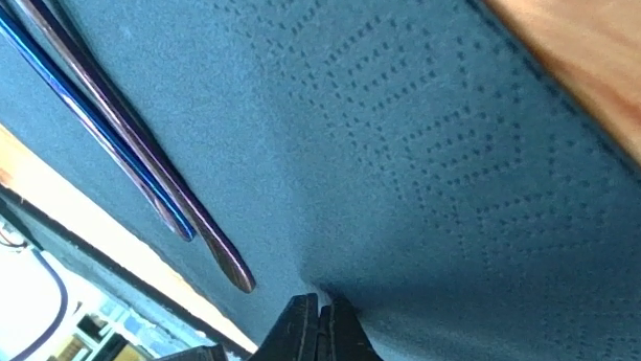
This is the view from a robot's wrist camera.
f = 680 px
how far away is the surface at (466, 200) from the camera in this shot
About 78 mm.

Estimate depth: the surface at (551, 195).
About 67 mm.

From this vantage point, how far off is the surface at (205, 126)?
About 111 mm.

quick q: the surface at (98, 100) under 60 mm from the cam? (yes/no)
No.

